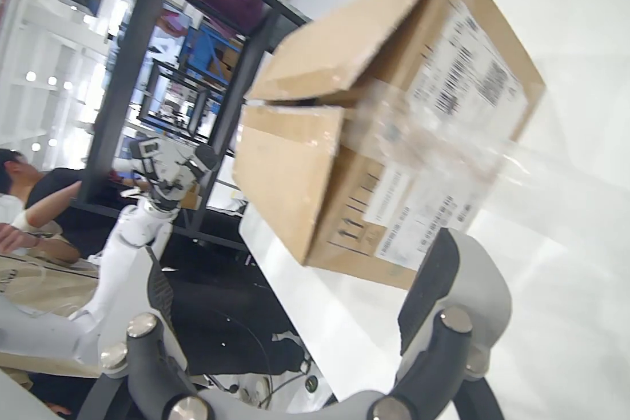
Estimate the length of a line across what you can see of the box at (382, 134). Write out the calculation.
Physical size ≈ 28.3 cm
Edges: (269, 224), (512, 32)
Size in the image = sqrt((512 - 269)^2 + (224 - 32)^2) = 310 px
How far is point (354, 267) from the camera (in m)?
0.25
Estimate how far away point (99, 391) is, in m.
0.07
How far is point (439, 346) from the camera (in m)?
0.07
